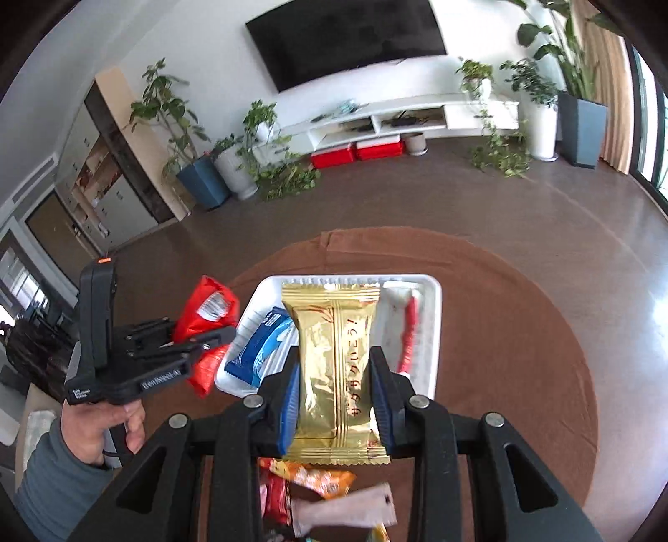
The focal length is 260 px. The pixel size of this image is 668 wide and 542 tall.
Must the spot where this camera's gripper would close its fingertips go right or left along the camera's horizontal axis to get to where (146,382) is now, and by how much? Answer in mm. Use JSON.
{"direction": "left", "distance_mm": 136}

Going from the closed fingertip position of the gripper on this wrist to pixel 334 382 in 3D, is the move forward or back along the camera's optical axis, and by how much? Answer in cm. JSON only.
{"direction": "back", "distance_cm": 3.0}

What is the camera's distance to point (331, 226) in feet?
4.656

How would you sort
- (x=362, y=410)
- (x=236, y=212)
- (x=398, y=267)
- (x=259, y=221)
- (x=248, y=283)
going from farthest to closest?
(x=236, y=212)
(x=259, y=221)
(x=248, y=283)
(x=398, y=267)
(x=362, y=410)

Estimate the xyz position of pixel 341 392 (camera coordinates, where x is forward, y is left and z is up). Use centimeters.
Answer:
(9.7, -0.3, -4.2)

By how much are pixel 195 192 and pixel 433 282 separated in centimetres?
262.5

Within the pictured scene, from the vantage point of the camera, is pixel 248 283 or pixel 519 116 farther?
pixel 519 116

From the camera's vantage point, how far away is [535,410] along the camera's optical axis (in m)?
0.181

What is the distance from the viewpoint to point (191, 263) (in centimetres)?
179.7

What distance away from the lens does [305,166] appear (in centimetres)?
195.0

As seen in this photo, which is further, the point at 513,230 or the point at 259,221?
the point at 259,221

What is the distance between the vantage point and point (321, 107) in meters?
1.715

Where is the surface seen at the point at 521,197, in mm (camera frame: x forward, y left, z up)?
(1066, -1027, 505)

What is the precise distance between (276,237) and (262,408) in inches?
61.27

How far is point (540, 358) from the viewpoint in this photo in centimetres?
21.2

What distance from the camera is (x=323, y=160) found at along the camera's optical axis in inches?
75.45

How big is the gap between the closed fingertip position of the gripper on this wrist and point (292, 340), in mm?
230

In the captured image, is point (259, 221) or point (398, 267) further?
point (259, 221)

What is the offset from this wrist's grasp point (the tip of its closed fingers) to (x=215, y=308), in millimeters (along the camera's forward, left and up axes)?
(86, 110, 19)

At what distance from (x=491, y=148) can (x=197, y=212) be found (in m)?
2.922

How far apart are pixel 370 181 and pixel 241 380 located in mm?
1605

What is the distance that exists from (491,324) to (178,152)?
2.955 m

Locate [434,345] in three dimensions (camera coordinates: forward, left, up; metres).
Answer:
(0.244, -0.102, -0.058)

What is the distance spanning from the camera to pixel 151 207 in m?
2.586

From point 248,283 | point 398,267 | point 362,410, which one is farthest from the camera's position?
point 248,283

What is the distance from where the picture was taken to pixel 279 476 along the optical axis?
0.213 meters

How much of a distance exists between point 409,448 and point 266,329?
0.294 meters
